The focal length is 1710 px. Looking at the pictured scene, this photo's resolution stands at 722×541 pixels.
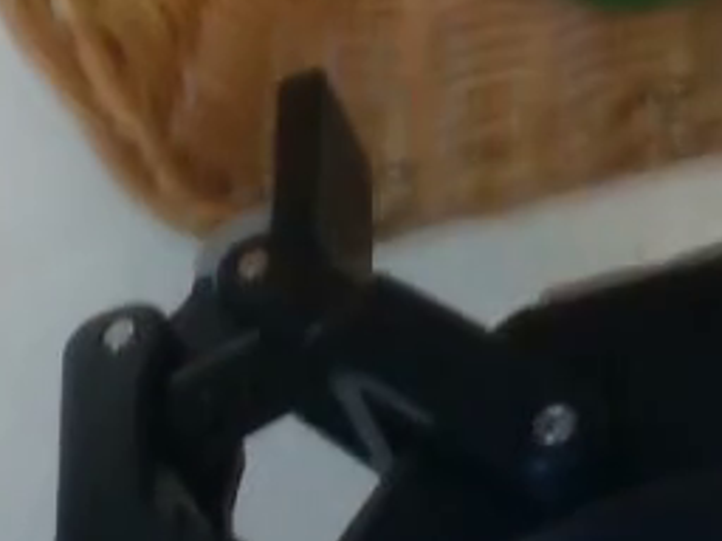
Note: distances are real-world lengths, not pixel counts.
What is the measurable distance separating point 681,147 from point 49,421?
0.641ft

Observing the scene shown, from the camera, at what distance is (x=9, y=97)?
0.379 meters

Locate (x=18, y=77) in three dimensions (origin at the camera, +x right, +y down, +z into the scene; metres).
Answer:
(-0.074, -0.042, 0.375)

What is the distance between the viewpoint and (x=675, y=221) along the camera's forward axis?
1.238 ft

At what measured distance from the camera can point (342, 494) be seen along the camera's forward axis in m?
0.431

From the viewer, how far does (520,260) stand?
0.388 metres

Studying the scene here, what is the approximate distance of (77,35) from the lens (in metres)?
0.301

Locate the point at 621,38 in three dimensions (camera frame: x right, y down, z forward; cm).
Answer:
(4.8, -4.3, 31.6)

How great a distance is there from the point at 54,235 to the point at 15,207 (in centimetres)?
1.1

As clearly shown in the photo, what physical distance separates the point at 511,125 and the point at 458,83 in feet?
0.056

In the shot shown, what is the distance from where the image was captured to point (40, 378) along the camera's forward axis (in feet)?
1.386

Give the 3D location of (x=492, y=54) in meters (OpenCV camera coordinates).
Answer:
(0.025, -0.041, 0.326)

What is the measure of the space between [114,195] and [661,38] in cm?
13.8

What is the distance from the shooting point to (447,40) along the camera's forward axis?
0.332 metres

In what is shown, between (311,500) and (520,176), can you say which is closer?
(520,176)

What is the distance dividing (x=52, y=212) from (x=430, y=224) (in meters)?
0.115

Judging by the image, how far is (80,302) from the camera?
408 millimetres

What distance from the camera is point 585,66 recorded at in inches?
12.40

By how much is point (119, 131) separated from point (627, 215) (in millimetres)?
123
